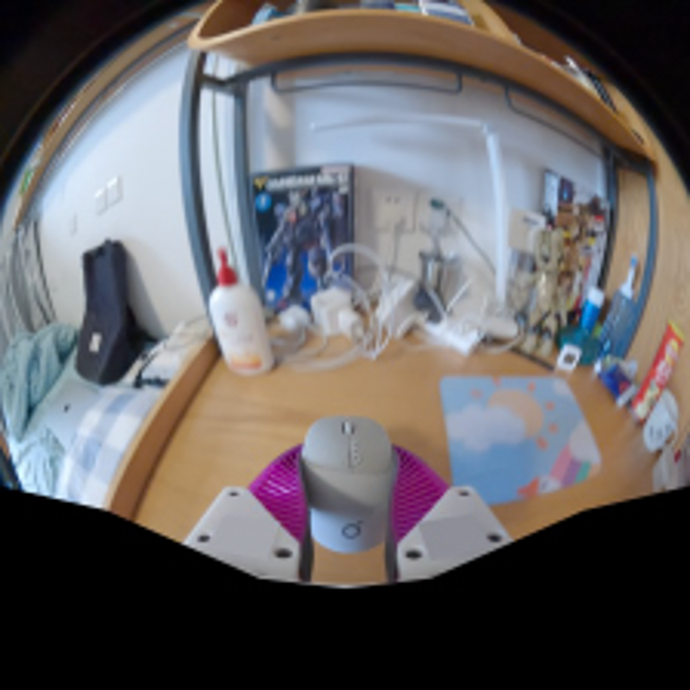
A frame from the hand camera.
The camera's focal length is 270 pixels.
Query: Camera-to-spot at pixel <408, 137> range? Answer in cm.
Result: 39.5
Query: Which one is closer to the lens, the spot at pixel <318, 361> or the spot at pixel <414, 537>, in this image?
Result: spot at pixel <414, 537>
Query: Along the viewing direction, how far away is the spot at pixel <275, 534>? Answer in cm.
Result: 7.1
Query: What's the distance to the spot at pixel <472, 448> from the camera position? Answer in cm.
Result: 29.2
Query: Guess how far the spot at pixel <420, 374> is from the lens. Answer in cm.
Result: 40.9
Query: Please estimate how far the spot at pixel <408, 137> lies from the spot at pixel <414, 537>. Answer in cm.
Result: 57.6
Query: What's the length of the vector from the spot at pixel <457, 130> to the spot at pixel <420, 374>? Answer in cm.
Result: 48.3
Query: I'd like to know the distance between the spot at pixel <275, 534> and the spot at pixel <472, 448>. Answer in cm.
Result: 29.4
